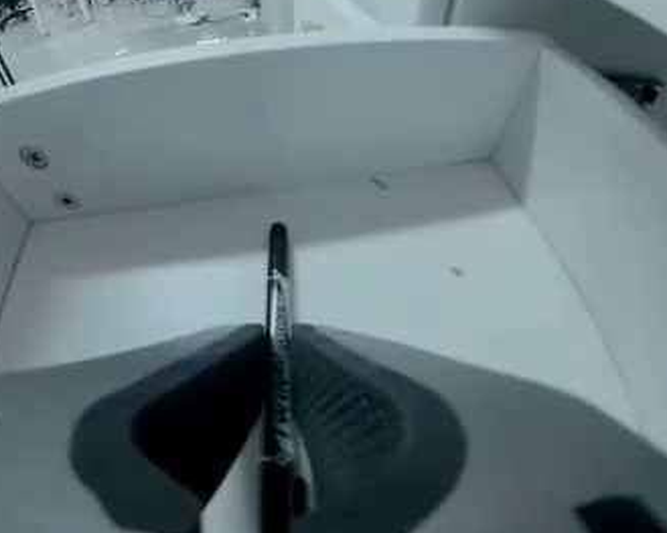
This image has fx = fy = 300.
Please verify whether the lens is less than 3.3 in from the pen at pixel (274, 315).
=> No.
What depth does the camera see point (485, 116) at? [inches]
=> Roughly 5.7 in.
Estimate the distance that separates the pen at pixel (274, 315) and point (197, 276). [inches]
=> Roughly 1.5 in.
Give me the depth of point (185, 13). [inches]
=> Roughly 62.0 in.
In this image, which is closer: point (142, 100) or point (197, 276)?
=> Point (142, 100).
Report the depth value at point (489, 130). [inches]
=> Roughly 6.1 in.
